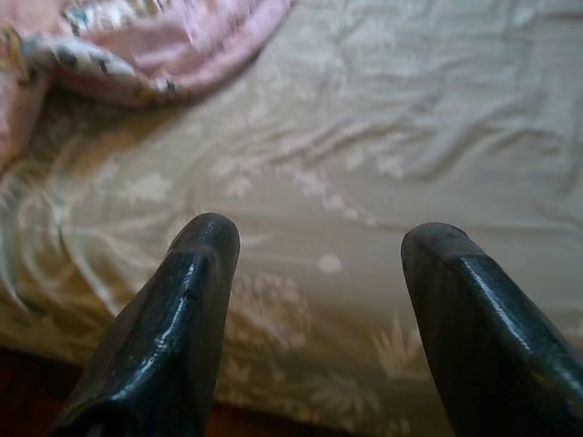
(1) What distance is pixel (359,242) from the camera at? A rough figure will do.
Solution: about 369 mm
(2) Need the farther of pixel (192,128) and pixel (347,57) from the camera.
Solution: pixel (347,57)
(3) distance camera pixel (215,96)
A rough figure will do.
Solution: about 515 mm
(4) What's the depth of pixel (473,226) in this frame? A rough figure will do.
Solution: about 371 mm
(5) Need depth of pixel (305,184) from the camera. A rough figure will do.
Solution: about 416 mm
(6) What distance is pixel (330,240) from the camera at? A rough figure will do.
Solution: about 372 mm
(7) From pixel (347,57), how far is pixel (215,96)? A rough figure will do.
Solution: about 214 mm
